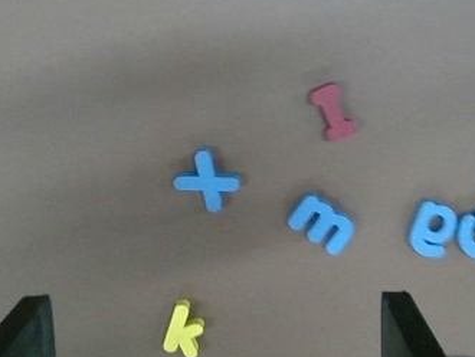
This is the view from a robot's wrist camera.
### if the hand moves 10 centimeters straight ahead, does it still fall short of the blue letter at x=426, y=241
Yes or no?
Yes

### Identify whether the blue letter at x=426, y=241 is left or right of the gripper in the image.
Right

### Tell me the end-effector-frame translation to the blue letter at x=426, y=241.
Right 11.5 centimeters / down 4.5 centimeters / forward 16.3 centimeters

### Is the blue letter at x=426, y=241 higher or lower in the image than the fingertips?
Higher

